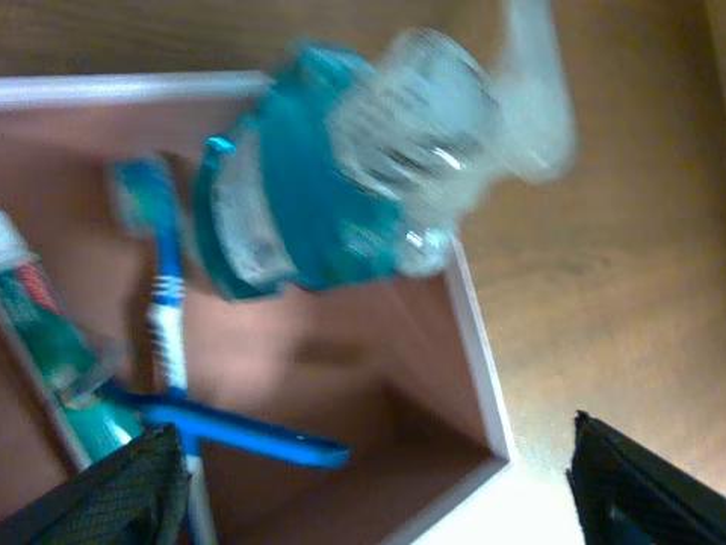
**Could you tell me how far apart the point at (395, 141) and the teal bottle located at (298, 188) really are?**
5 centimetres.

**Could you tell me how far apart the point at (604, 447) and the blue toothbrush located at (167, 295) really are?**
21 centimetres.

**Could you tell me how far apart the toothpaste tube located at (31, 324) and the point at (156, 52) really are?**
15 centimetres.

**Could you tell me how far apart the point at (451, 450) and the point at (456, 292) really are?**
9 centimetres.

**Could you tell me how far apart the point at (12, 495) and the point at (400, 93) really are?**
22 centimetres.

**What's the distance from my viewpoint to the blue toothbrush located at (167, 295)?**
24 centimetres.

